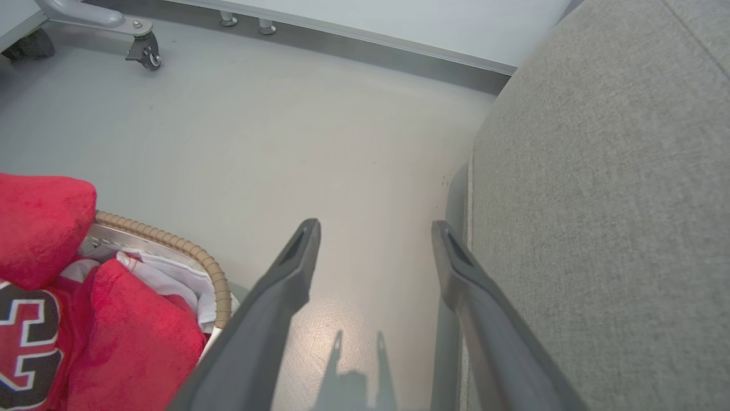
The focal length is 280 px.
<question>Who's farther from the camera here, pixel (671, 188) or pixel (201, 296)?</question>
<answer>pixel (201, 296)</answer>
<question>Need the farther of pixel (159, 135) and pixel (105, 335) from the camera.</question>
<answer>pixel (159, 135)</answer>
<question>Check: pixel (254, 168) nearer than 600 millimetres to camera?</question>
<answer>yes</answer>
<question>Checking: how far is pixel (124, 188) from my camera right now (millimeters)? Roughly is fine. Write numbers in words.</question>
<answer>four hundred twenty-five millimetres</answer>
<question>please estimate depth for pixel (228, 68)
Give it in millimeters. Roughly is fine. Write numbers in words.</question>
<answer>five hundred seventy millimetres</answer>
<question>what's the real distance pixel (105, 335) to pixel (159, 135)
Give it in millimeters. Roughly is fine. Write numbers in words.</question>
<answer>three hundred sixty-eight millimetres</answer>
